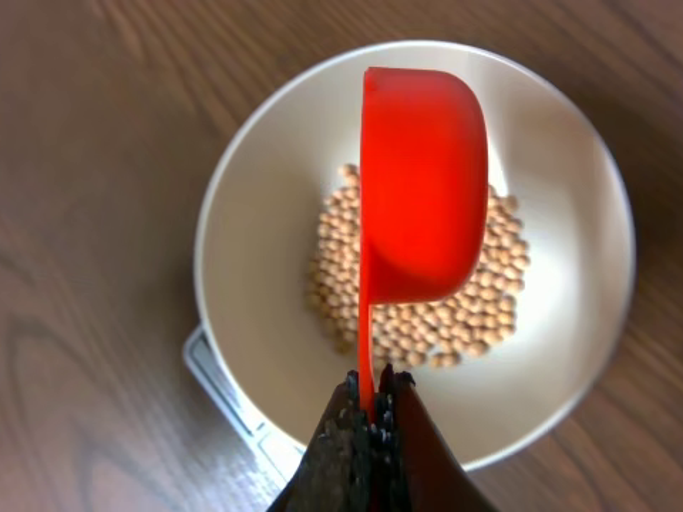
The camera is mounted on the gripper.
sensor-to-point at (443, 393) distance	20.9 cm
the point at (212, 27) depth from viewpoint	34.1 cm
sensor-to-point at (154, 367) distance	31.5 cm
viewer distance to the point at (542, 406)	15.8 cm
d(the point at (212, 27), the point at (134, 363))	24.6 cm
